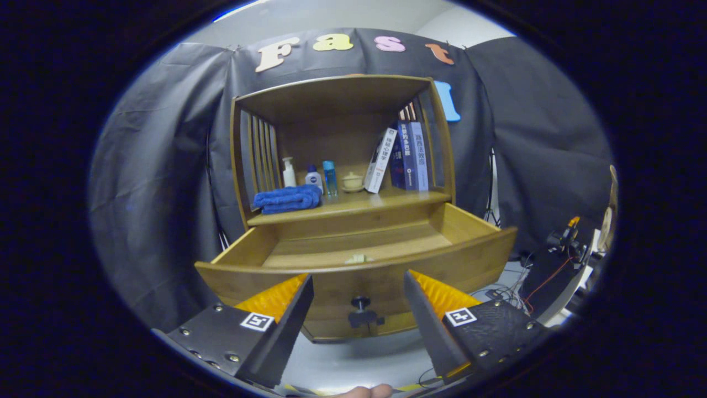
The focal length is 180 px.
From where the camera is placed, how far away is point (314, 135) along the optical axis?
68.1 centimetres

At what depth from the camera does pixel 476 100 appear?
71.9 cm

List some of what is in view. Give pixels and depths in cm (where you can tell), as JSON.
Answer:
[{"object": "countertop", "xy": [381, 202], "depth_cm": 45.7}, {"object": "small lidded cup", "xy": [352, 181], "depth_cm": 63.7}, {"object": "folded blue towel", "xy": [288, 199], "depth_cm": 42.8}, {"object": "dark knob", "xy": [360, 312]}]

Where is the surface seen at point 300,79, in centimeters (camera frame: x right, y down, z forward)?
(-27.1, -70.4, 63.1)

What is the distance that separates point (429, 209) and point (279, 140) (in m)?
0.659

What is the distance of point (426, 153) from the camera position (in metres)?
0.520

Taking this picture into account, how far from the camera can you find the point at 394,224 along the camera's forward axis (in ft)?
1.781

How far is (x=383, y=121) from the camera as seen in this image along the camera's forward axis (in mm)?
696

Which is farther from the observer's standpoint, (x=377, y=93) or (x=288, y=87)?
(x=377, y=93)

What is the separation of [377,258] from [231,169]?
756mm

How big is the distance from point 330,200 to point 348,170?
0.754ft

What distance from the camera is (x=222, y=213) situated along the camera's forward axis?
0.683 meters

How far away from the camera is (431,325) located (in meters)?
0.073

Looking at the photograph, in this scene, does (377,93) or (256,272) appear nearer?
(256,272)

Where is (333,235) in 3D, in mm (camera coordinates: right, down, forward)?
(-69, 99, 535)

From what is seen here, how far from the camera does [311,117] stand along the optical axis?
62.4cm

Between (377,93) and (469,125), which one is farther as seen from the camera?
(469,125)

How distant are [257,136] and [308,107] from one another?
0.688 feet
